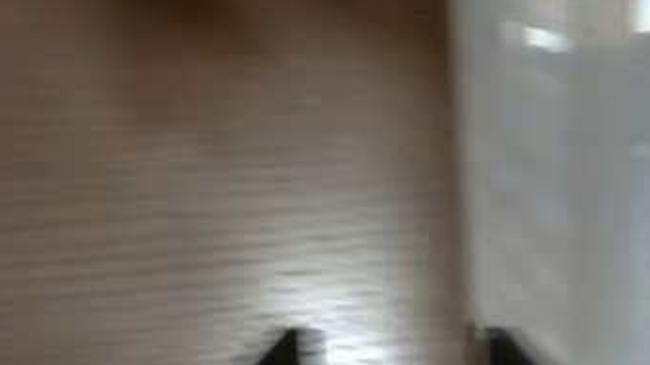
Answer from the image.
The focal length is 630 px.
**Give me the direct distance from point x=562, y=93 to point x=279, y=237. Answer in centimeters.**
About 8.3 centimeters.

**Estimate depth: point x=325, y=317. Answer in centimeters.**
Point x=325, y=317 sits about 17.3 centimeters away.

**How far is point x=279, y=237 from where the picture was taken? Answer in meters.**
That's 0.164 meters.

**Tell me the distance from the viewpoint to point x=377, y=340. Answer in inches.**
It's roughly 6.9 inches from the lens.

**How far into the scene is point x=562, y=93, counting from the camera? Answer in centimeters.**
It's about 15.9 centimeters away.

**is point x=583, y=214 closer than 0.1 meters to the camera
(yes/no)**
no

